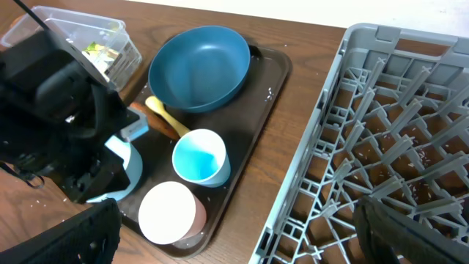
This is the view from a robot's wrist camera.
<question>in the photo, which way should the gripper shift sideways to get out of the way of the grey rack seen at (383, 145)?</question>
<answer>Left.</answer>
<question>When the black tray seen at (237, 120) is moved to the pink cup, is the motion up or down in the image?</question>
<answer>Down.</answer>
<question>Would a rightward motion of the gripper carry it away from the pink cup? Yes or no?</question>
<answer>Yes.</answer>
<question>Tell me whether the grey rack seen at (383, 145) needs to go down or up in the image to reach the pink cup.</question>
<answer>Down.</answer>
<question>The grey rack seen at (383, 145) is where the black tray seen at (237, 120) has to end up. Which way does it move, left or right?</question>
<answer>Right.</answer>
